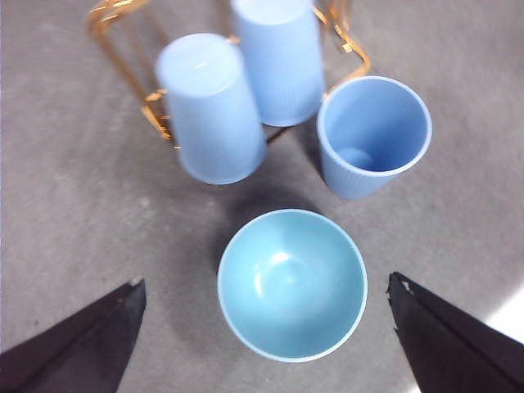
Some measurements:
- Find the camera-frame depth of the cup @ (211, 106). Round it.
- 26 cm from the camera.
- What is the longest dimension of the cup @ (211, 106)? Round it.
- close to 13 cm
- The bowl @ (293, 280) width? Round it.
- About 12 cm.
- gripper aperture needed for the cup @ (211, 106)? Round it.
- It's about 7 cm across.
